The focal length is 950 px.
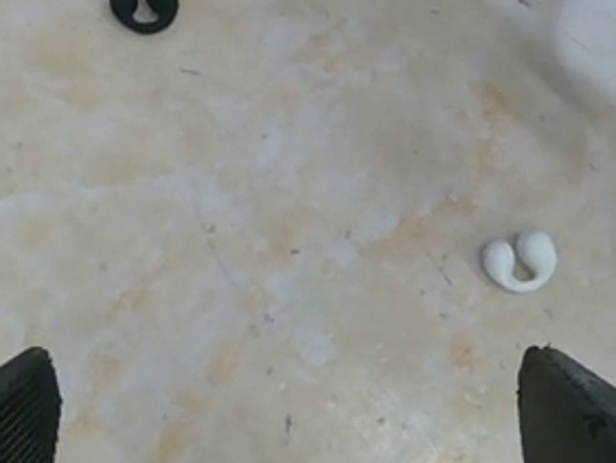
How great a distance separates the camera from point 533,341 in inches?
14.23

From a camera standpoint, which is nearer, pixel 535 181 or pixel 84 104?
pixel 84 104

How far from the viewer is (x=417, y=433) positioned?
0.337 metres

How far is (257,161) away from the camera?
36.7 centimetres

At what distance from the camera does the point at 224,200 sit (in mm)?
358

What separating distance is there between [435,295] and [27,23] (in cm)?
19.0

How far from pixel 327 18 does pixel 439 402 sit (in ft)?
0.547

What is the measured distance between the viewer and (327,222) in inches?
14.30

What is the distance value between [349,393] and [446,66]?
150mm

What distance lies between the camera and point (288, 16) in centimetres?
39.7

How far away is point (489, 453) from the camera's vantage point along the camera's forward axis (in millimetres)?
340

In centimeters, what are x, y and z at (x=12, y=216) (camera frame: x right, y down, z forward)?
(-10.6, -0.5, 33.7)

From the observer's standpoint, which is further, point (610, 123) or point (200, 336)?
point (610, 123)

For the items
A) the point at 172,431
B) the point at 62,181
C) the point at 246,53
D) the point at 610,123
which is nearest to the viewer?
the point at 172,431

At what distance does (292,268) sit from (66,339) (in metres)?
0.085

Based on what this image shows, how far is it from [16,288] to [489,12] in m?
0.235

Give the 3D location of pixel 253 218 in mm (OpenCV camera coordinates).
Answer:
(-21, -5, 357)

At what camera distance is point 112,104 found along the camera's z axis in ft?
1.193

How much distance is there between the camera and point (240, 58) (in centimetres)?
38.4

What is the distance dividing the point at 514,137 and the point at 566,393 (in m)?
0.285

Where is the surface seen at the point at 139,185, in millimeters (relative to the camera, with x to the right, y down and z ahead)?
(-63, -17, 352)

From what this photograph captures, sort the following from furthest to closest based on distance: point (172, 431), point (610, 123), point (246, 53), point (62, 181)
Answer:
point (610, 123) → point (246, 53) → point (62, 181) → point (172, 431)

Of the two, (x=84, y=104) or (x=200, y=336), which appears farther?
(x=84, y=104)
